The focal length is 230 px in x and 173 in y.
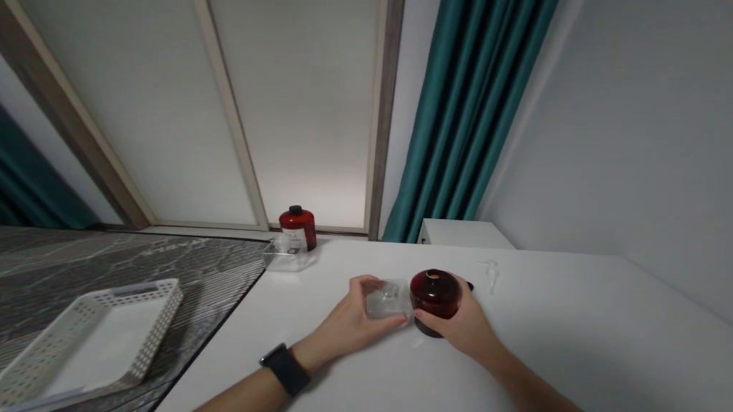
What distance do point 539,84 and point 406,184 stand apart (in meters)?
0.842

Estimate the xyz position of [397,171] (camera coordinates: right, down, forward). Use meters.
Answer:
(0.177, -0.255, 1.243)

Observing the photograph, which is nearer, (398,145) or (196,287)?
(196,287)

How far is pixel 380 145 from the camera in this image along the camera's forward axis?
4.023ft

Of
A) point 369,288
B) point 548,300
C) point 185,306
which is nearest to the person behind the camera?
point 369,288

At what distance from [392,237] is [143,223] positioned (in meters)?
2.063

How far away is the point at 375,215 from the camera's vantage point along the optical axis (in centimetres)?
154.8

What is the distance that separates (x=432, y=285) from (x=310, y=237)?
32.6cm

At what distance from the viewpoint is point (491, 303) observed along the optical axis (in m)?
0.423

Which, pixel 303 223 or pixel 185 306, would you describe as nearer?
pixel 303 223

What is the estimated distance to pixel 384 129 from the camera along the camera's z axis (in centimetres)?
115.7

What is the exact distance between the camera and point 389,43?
91.4cm

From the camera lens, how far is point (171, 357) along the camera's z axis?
21.21 inches

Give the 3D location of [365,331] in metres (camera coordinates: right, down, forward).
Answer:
(0.000, 0.224, 0.313)

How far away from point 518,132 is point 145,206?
2.620m

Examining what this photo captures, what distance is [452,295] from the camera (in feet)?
1.048

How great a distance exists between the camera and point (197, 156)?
1.522m

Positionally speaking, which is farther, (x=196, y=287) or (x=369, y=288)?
(x=196, y=287)

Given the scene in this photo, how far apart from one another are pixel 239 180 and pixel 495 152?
1.609 meters

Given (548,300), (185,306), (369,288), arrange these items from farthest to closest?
(185,306)
(548,300)
(369,288)

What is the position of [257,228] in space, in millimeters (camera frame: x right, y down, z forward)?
(-879, 249, 1984)

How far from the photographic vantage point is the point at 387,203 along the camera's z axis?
1425 millimetres

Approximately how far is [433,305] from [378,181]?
1119 mm
